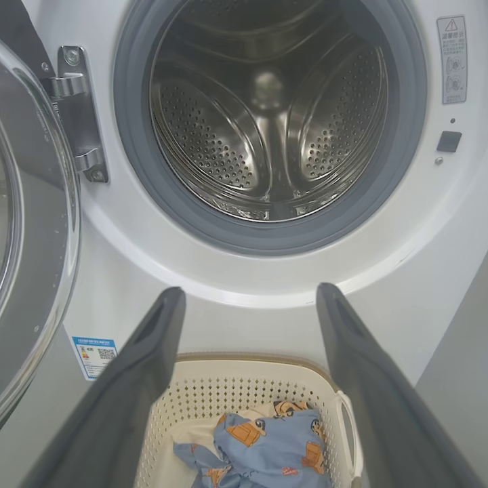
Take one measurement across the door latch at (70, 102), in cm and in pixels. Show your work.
Real size ≈ 12.1 cm
Edge pixels: (60, 47), (83, 173)
Size in the image = √((83 - 60)² + (173 - 47)²) = 128 px
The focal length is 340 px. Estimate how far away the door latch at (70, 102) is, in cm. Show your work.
Depth = focal length · real size / size in the image = 340 · 12.1 / 128 = 32.1 cm
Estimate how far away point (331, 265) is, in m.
0.448
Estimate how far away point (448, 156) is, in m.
0.368
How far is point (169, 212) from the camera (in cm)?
40.6
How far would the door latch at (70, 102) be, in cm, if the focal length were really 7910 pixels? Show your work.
Depth = focal length · real size / size in the image = 7910 · 12.1 / 128 = 747.7 cm
